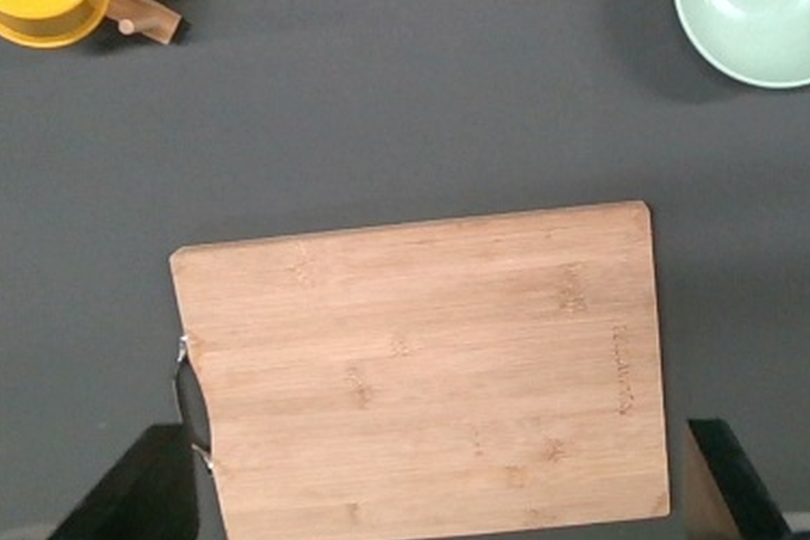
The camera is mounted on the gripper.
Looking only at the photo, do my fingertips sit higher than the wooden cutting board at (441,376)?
No.

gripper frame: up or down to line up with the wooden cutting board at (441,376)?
Go down.

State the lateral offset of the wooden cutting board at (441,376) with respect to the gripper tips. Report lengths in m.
Roughly 0.028m to the left.

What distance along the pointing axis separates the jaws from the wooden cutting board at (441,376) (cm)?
41.7cm along the approach axis.

